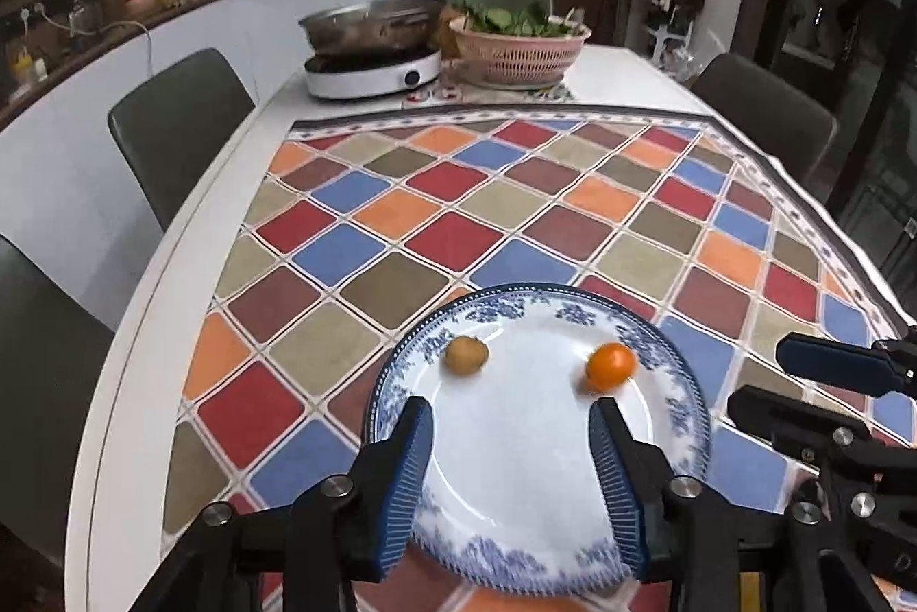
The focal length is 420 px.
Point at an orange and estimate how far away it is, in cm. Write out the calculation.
Pixel: (612, 362)
Endpoints: (587, 384), (629, 349)
Apparent size = √((629 - 587)² + (384 - 349)²) = 55 px
Real size ≈ 3.6 cm
Depth = focal length · real size / apparent size = 420 · 3.6 / 55 = 27.5 cm
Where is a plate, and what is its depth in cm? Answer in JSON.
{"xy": [513, 511], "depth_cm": 21.7}
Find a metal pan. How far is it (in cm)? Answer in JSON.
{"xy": [384, 25], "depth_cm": 51.0}
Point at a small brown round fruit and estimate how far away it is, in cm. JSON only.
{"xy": [464, 356], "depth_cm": 27.2}
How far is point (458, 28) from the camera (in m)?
0.585
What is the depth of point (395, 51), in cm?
57.3
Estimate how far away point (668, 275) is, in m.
0.362
